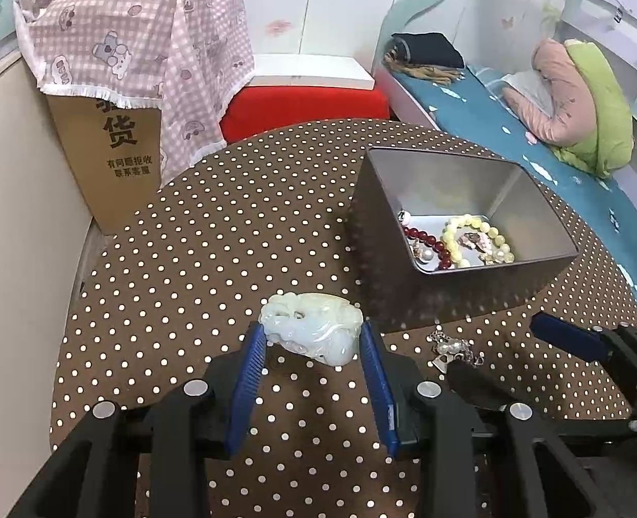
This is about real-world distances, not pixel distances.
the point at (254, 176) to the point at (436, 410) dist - 232 mm.
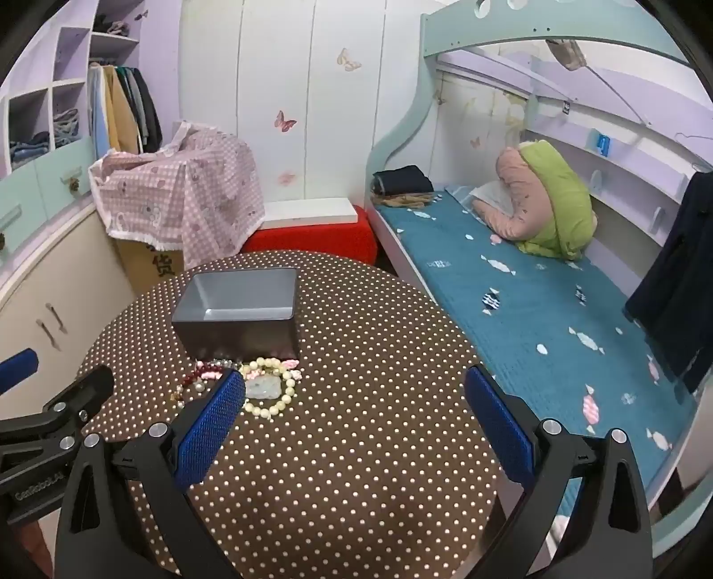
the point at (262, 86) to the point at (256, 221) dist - 801 mm.
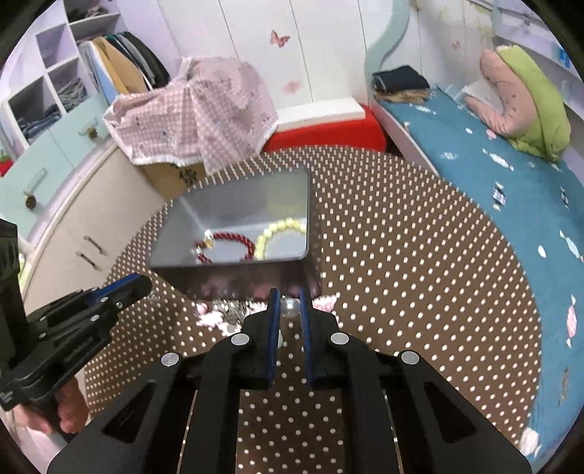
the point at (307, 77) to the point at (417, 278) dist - 1490 mm.
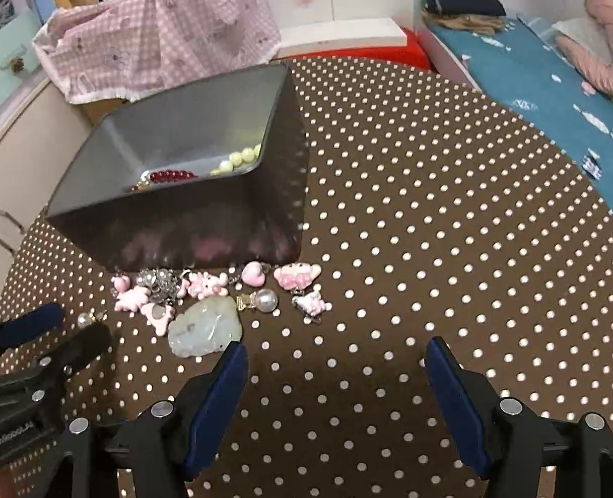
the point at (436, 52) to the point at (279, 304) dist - 1296 mm.
